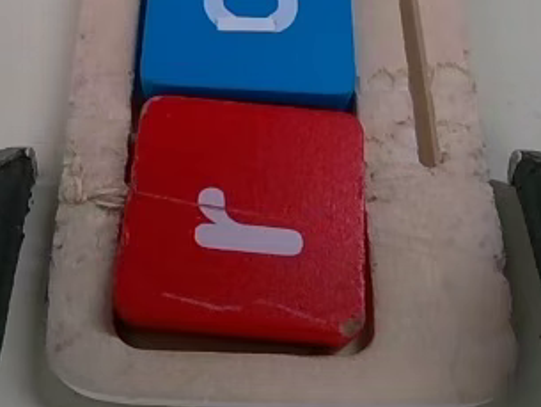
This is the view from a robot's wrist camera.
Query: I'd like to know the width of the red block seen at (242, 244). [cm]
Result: 3.0 centimeters
